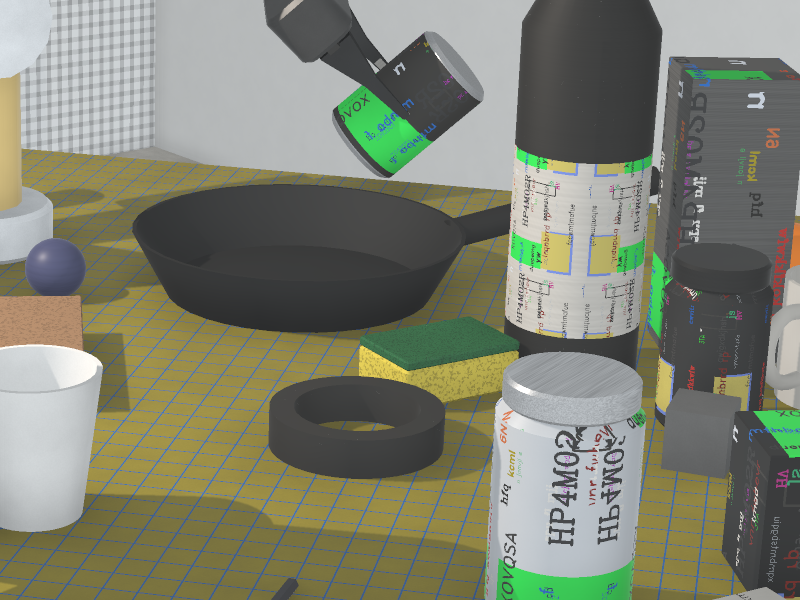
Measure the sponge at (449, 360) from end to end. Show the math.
Physical span ~ 9.9 cm
Opposite edges: (365, 376), (518, 348)
Apparent span = sqrt((518 - 365)**2 + (376 - 348)**2) = 156 px
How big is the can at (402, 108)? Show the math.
Physical span ~ 12.0 cm
Opposite edges: (351, 151), (462, 59)
Apparent span = sqrt((462 - 351)**2 + (151 - 59)**2) = 144 px
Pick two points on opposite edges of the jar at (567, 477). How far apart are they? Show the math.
Physical span ~ 7.3 cm
Opposite edges: (491, 473), (640, 482)
Apparent span = sqrt((640 - 491)**2 + (482 - 473)**2) = 149 px
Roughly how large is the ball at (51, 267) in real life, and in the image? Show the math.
Physical span ~ 4.1 cm
Opposite edges: (25, 267), (85, 267)
Apparent span = 85 - 25 = 60 px
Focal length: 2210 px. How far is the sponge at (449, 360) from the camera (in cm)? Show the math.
Depth = focal length * physical span / apparent span = 2210 * 9.9 / 156 = 140.2 cm
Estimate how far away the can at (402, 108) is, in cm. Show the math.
Depth = focal length * physical span / apparent span = 2210 * 12.0 / 144 = 184.2 cm
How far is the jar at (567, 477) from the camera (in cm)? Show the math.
Depth = focal length * physical span / apparent span = 2210 * 7.3 / 149 = 108.3 cm
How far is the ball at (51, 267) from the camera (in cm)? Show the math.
Depth = focal length * physical span / apparent span = 2210 * 4.1 / 60 = 151.0 cm
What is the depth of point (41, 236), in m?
1.648
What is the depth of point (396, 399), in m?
1.351
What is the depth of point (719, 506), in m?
1.262
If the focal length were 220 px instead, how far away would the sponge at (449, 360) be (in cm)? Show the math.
Depth = focal length * physical span / apparent span = 220 * 9.9 / 156 = 14.0 cm
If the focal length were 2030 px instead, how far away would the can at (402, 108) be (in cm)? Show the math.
Depth = focal length * physical span / apparent span = 2030 * 12.0 / 144 = 169.2 cm
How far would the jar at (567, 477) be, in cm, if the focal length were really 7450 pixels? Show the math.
Depth = focal length * physical span / apparent span = 7450 * 7.3 / 149 = 365.0 cm
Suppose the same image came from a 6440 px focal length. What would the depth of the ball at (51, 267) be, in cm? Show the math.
Depth = focal length * physical span / apparent span = 6440 * 4.1 / 60 = 440.1 cm
